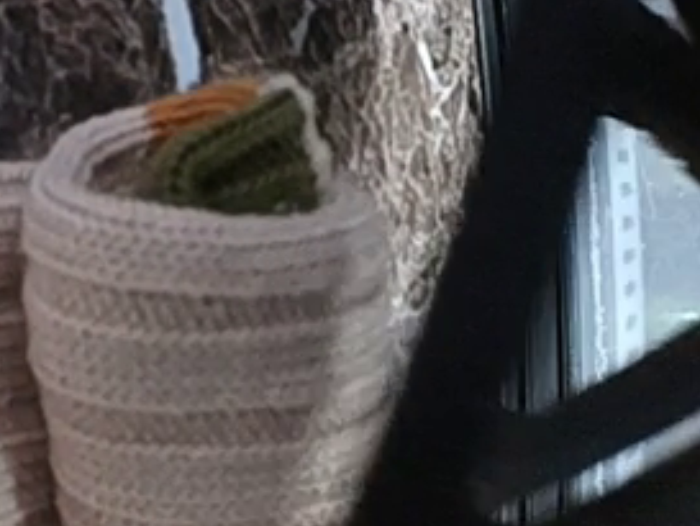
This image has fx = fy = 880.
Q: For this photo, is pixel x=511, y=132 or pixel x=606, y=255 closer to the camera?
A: pixel x=511, y=132
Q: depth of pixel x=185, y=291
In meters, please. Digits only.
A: 0.069
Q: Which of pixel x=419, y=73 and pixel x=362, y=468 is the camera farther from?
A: pixel x=419, y=73
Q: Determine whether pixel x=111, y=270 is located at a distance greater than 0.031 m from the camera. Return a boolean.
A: true
